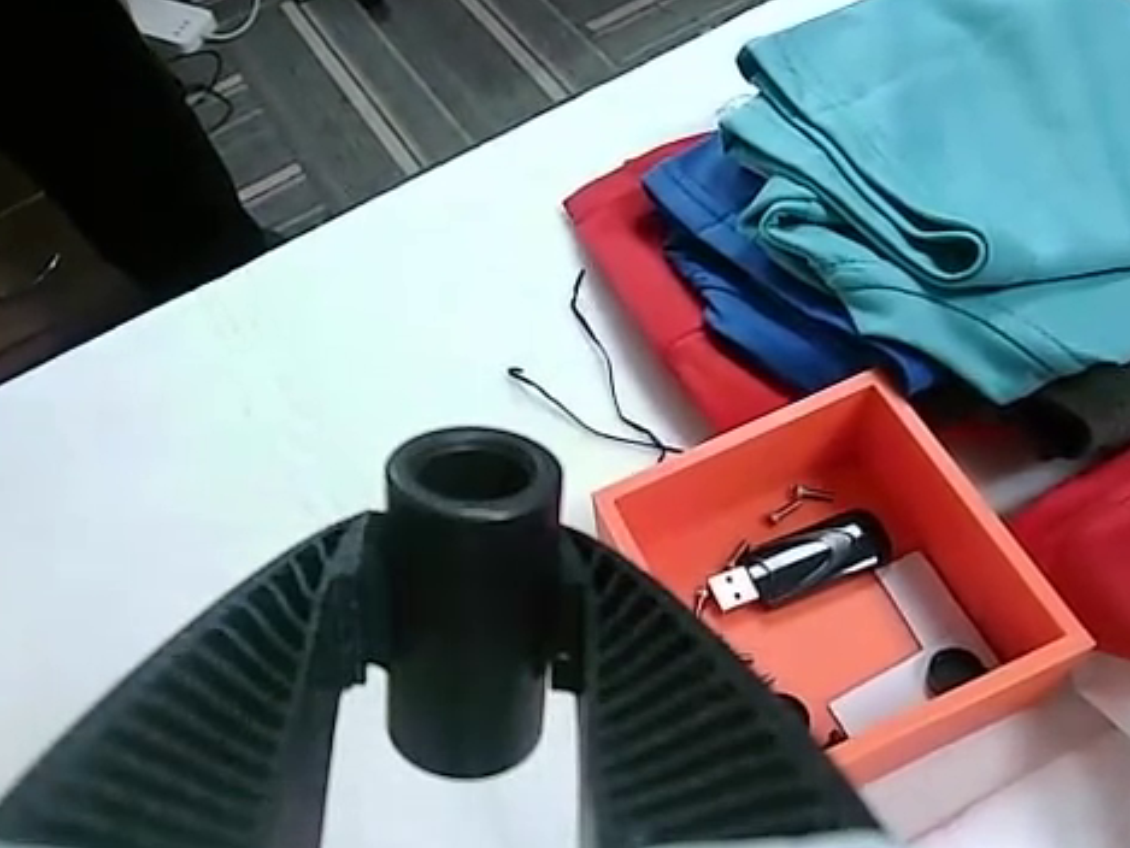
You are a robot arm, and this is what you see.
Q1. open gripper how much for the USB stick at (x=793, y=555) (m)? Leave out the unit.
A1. 0.018

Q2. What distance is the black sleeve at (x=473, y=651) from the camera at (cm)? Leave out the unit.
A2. 13.0

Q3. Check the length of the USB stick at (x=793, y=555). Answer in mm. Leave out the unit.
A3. 58

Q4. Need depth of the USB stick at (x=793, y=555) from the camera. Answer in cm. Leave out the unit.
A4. 34.2

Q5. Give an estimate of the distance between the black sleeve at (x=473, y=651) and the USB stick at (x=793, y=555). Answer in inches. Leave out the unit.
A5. 9.2

